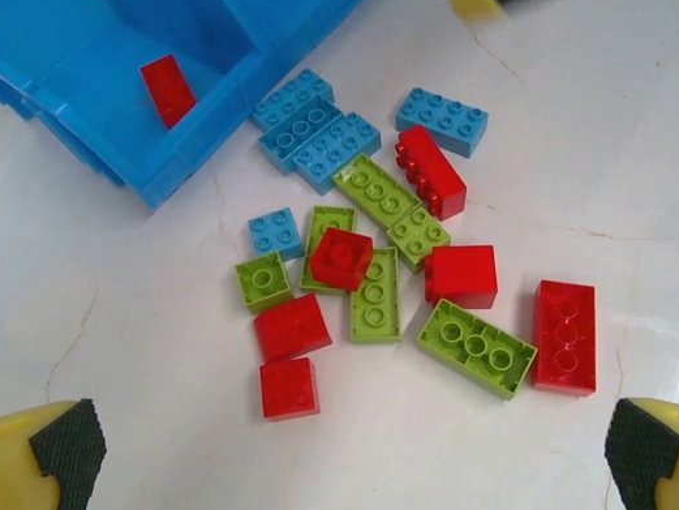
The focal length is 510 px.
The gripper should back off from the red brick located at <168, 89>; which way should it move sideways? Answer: right
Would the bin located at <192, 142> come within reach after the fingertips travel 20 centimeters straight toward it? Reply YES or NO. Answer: NO
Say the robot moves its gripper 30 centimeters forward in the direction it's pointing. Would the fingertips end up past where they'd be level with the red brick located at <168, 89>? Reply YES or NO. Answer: NO
